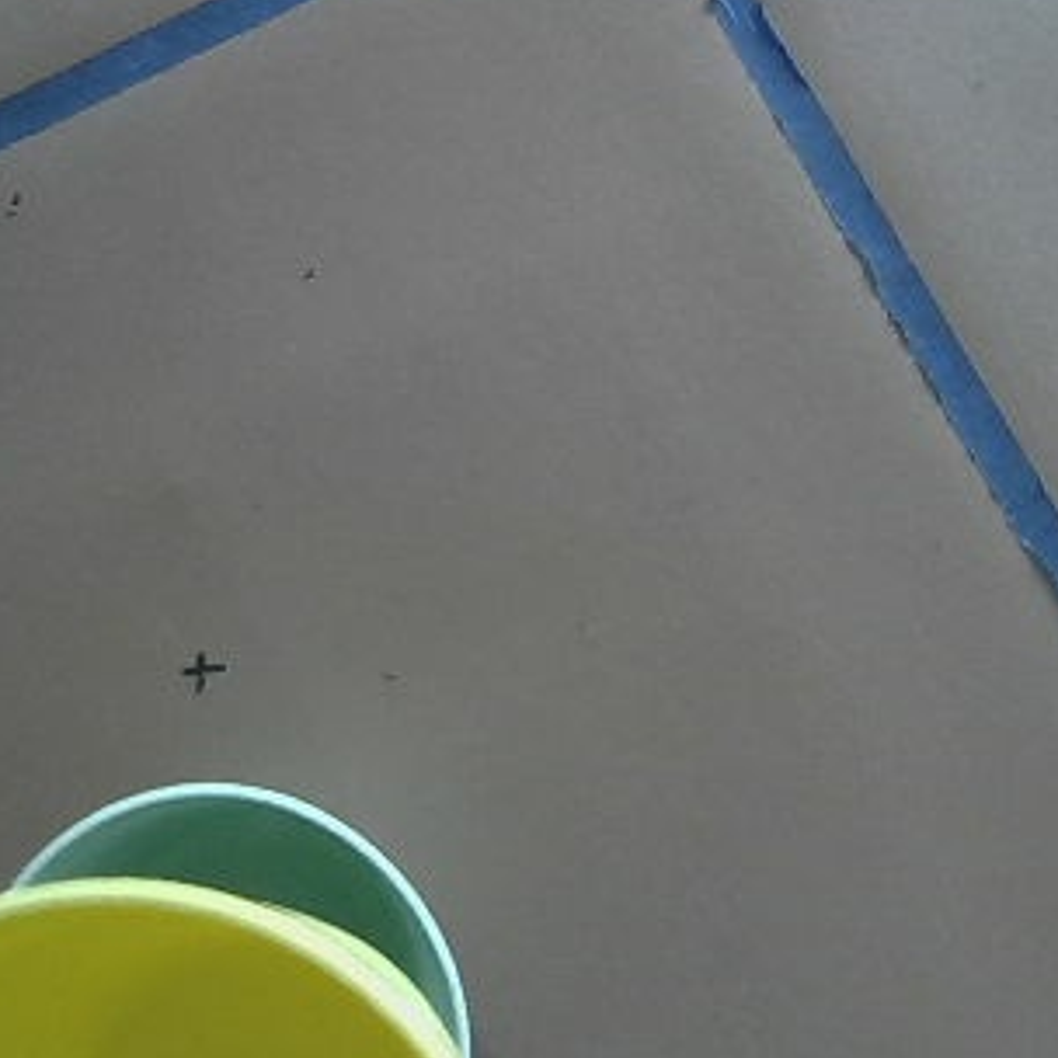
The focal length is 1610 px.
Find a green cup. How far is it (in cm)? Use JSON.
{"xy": [255, 843], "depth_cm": 31.5}
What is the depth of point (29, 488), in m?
0.332
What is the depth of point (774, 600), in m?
0.326
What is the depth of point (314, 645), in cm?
32.6
